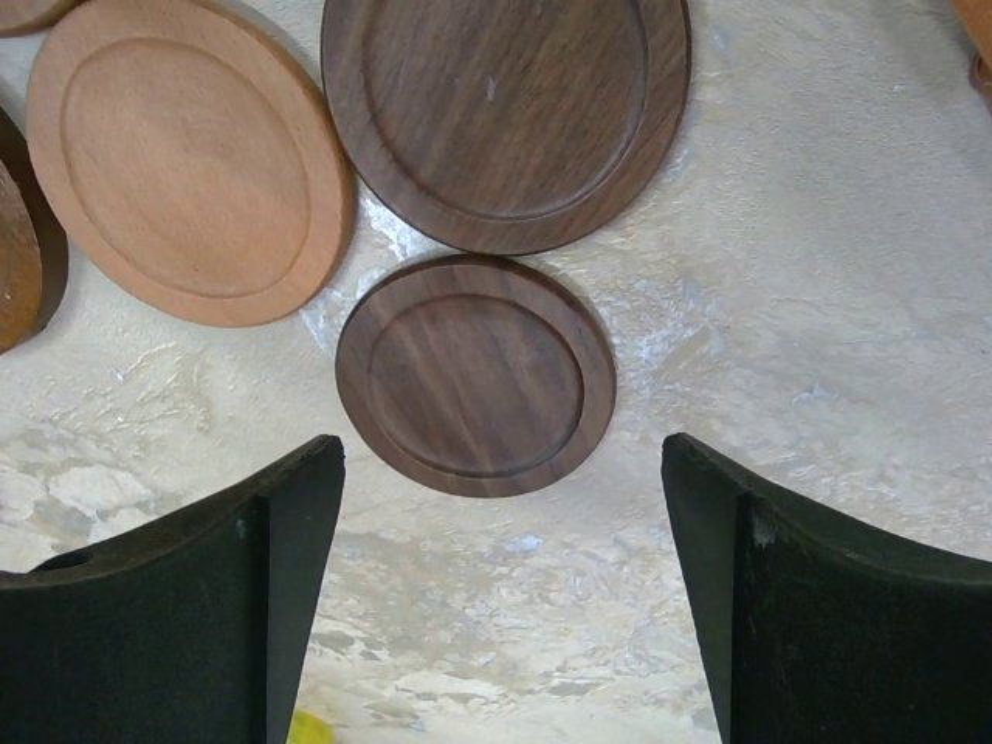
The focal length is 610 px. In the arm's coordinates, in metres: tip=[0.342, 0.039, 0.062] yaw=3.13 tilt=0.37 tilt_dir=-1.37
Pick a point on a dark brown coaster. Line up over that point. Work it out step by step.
Dark brown coaster: at (476, 375)
Spot straight below the gripper: (514, 357)
Error right in the picture ≈ -0.012 m
Error up in the picture ≈ -0.007 m
Picture right, in the arm's axes = (cos(yaw), sin(yaw)) = (cos(3.13), sin(3.13)) = (-1.000, 0.012)
Picture up, in the arm's axes = (-sin(yaw), cos(yaw)) = (-0.012, -1.000)
Move = error right × picture right + error up × picture up = -0.012 × (-1.000, 0.012) + (-0.007) × (-0.012, -1.000) = (0.012, 0.007) m
Target = tip + move = (0.342, 0.039) + (0.012, 0.007) = (0.354, 0.046) m
Length of the move = √(0.012² + 0.007²) = 0.014 m
Lined up already (within 0.02 m)? 0.014 < 0.02, so yes
